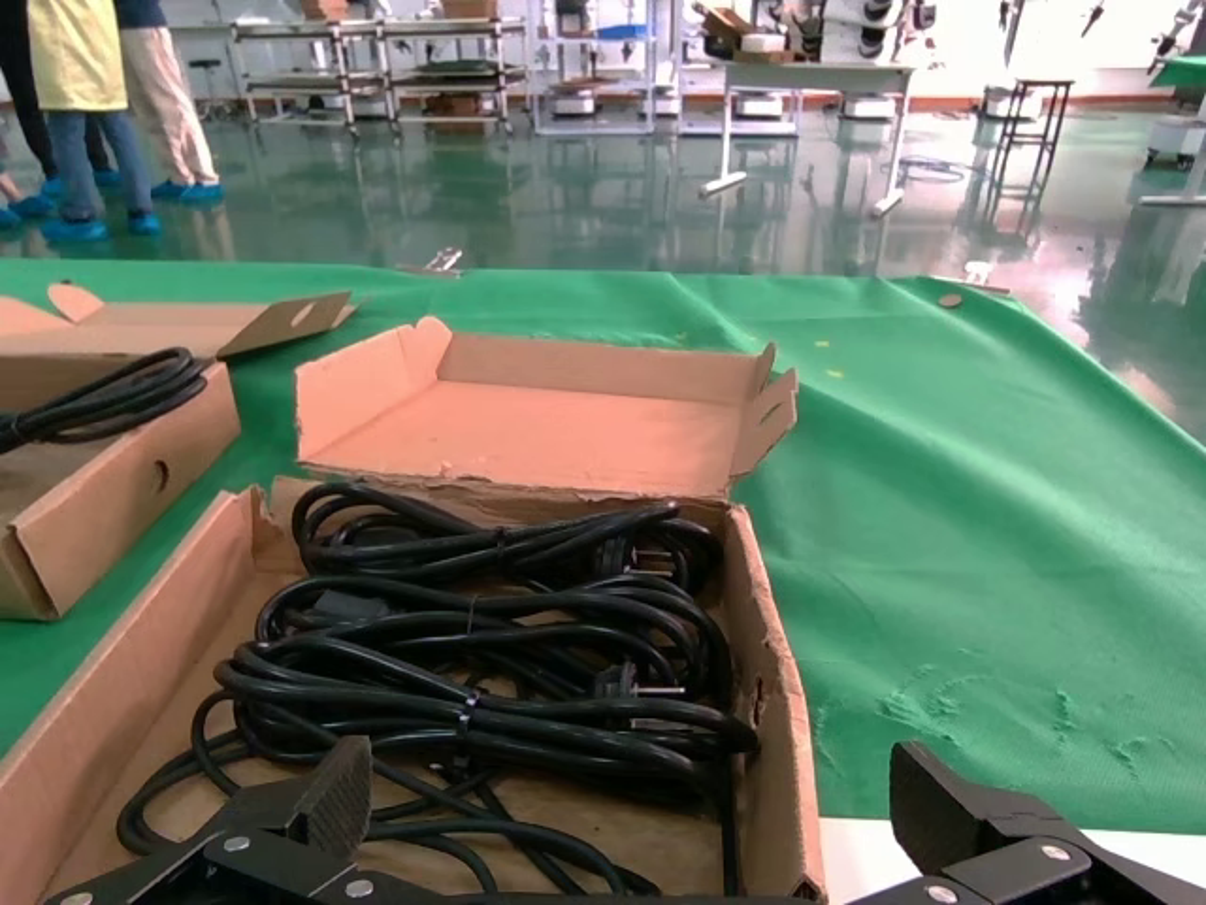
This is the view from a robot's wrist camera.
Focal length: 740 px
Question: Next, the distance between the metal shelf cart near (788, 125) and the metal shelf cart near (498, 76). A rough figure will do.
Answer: approximately 191 centimetres

